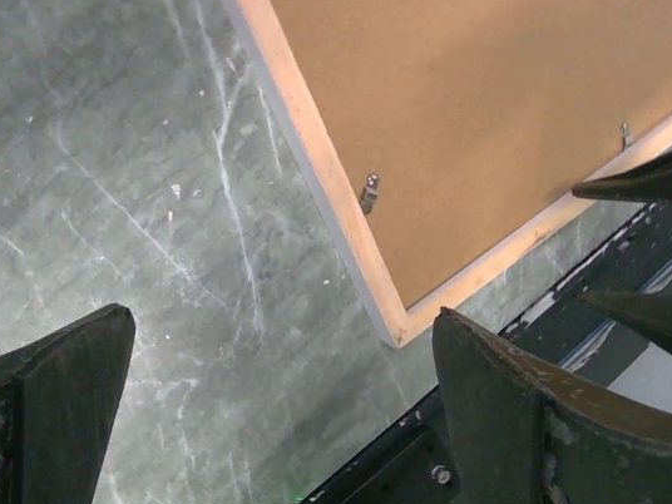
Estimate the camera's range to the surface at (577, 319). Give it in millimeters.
Estimated at 427 millimeters.
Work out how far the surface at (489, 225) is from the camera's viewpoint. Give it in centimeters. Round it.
I'd say 35 centimeters.
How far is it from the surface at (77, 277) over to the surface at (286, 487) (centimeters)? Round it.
That's roughly 19 centimeters.
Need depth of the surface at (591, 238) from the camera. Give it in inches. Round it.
It's 16 inches away.
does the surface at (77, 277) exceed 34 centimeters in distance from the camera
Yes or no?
no
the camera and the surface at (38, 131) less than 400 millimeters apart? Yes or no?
yes
